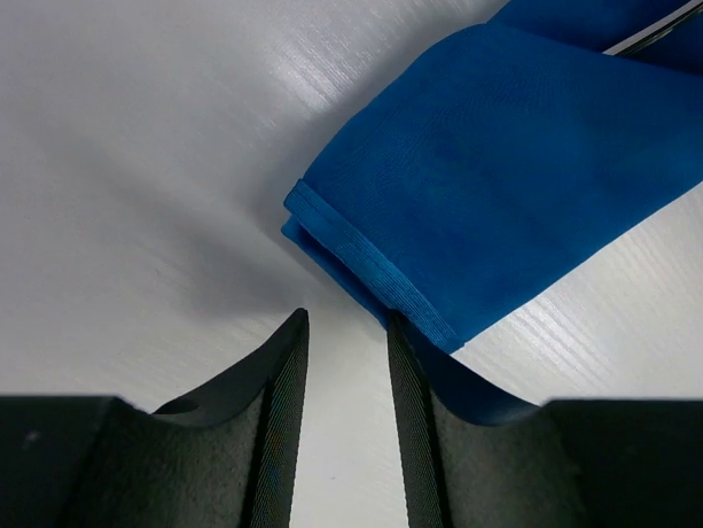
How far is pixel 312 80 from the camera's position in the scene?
0.413ft

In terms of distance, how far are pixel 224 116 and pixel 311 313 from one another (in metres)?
0.071

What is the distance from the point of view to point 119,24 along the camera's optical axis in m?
0.109

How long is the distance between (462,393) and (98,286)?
0.368ft

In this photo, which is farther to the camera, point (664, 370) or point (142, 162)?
point (664, 370)

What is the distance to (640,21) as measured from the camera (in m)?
0.133

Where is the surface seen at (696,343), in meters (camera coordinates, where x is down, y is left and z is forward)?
(0.040, -0.174, 0.223)

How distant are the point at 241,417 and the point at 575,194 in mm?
127

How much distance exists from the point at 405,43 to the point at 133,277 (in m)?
0.106

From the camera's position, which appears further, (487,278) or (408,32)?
(487,278)

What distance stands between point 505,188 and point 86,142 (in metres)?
0.119

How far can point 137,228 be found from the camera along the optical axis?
0.431 ft

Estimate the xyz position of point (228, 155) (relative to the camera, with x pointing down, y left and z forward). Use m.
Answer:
(-0.031, 0.035, 0.129)

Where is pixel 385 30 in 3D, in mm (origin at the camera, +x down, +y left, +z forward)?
(-65, -10, 125)

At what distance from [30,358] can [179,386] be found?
0.150 ft

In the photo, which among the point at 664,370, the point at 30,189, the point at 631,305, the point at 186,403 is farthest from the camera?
the point at 664,370

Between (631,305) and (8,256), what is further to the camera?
(631,305)

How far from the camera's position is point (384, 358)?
0.176 m

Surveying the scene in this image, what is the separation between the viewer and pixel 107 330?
5.61 inches

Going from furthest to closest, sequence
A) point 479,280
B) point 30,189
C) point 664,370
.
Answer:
point 664,370 > point 479,280 > point 30,189

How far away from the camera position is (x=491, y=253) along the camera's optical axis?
0.145m

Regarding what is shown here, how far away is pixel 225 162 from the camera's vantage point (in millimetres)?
129

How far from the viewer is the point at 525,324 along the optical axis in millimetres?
186
